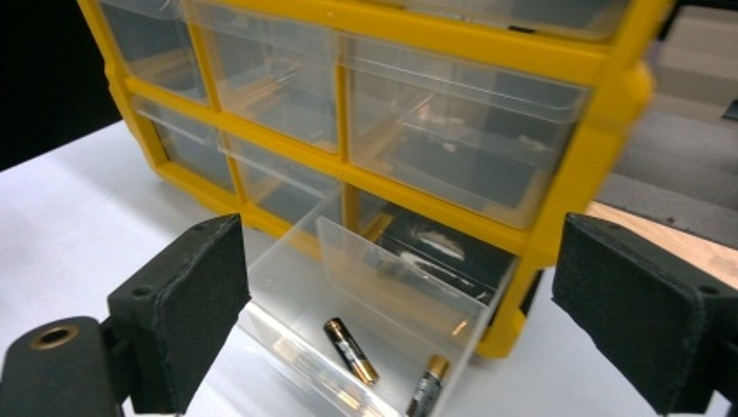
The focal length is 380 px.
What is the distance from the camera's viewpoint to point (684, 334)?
63 millimetres

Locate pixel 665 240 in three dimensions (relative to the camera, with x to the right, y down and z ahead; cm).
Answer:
(29.3, 3.2, 36.9)

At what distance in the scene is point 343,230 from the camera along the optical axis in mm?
231

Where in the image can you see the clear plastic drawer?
[348,330]

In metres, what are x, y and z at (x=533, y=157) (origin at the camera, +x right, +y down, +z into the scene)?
(0.073, -0.023, 0.168)

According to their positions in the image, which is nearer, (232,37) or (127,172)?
(232,37)

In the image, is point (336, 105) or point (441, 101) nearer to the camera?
point (441, 101)

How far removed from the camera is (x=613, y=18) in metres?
0.13

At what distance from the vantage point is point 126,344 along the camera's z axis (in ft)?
0.21

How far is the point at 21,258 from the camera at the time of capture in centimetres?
34.0

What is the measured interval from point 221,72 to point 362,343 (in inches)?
8.61

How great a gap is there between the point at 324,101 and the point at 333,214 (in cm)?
7.5

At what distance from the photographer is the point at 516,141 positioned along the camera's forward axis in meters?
0.17

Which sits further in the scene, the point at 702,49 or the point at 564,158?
the point at 702,49

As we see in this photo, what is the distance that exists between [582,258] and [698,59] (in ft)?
4.33

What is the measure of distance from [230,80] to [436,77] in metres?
0.16

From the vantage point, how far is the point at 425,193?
22.0 cm

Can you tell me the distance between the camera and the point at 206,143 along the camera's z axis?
307 millimetres
